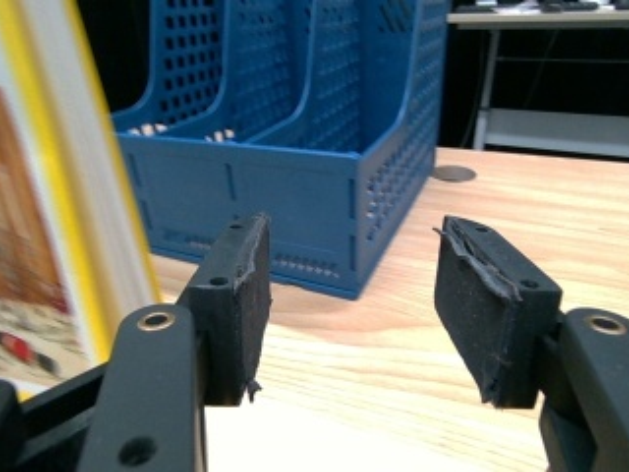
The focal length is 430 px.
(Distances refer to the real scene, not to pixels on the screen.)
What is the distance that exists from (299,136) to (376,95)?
0.15 meters

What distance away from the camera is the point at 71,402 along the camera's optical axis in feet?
0.22

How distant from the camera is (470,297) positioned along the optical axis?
8.5cm

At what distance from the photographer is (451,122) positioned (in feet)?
5.79

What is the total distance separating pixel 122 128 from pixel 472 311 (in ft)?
1.24

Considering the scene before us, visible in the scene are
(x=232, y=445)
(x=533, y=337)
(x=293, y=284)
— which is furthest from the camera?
(x=293, y=284)

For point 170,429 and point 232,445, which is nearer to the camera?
point 170,429

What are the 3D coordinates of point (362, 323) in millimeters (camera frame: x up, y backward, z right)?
(-52, -254, 29)

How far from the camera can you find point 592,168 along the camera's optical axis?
1.467ft

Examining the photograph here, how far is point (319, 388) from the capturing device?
0.21m

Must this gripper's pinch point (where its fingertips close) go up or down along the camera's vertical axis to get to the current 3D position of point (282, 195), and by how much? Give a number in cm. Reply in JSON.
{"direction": "up", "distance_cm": 3.1}

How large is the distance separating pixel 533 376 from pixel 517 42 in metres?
1.89

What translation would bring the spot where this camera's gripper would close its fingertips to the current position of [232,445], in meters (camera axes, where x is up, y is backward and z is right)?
(-0.086, -0.076, -0.046)

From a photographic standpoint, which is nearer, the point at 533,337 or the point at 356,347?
the point at 533,337

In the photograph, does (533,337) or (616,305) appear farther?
(616,305)

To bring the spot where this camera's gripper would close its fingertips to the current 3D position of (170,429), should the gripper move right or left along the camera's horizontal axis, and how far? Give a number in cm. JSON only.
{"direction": "left", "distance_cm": 2.6}

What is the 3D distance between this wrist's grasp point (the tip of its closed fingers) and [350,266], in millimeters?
153

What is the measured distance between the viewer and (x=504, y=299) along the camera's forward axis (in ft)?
0.24

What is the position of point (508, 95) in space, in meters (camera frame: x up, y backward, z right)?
(0.576, -1.731, 0.794)

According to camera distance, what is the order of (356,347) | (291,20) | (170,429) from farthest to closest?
(291,20) > (356,347) > (170,429)

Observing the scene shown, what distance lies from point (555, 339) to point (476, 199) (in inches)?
13.57

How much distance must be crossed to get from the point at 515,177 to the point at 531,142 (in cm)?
148.0

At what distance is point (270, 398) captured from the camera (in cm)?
21.0

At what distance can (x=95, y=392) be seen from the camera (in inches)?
2.70

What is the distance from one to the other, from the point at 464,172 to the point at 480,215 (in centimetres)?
10.2

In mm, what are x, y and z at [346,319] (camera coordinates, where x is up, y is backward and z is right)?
(-50, -257, 20)

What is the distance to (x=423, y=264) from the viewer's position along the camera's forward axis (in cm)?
30.4
